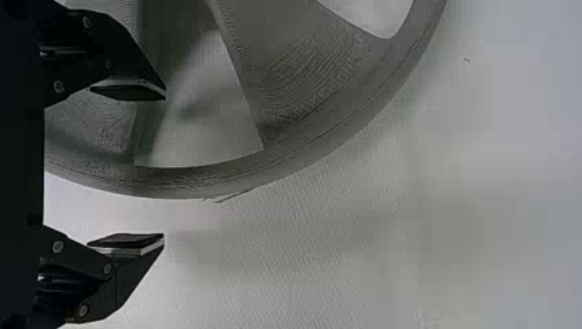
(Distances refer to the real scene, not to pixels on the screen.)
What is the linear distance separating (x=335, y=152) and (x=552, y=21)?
0.160m

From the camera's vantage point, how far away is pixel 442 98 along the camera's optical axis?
0.185m

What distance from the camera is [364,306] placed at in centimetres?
18.1

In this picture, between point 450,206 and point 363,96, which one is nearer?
point 363,96

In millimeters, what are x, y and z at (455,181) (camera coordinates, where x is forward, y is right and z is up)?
(182, 100, -9)

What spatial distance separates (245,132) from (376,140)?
0.268 feet

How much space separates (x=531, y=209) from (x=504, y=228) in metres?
0.021

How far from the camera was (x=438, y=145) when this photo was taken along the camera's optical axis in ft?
0.601

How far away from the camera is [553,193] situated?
0.590 feet

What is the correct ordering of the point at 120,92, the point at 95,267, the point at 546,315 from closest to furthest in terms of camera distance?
the point at 95,267, the point at 120,92, the point at 546,315

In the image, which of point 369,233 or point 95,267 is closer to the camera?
point 95,267

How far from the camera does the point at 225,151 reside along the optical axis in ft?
0.599

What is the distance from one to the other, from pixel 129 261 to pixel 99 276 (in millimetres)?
16

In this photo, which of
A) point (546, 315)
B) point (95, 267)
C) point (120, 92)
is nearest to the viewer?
point (95, 267)

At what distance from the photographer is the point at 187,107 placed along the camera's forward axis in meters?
0.186

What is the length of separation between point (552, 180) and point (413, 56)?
0.395 ft

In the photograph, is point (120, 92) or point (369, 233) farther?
point (369, 233)

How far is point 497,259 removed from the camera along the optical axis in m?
0.179

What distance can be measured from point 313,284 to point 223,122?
0.376ft

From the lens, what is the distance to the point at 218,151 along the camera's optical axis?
183 mm

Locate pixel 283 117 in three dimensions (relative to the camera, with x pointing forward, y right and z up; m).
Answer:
(0.162, -0.005, 0.027)

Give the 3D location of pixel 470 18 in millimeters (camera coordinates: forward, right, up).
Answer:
(186, 113, 95)

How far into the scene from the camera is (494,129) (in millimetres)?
182
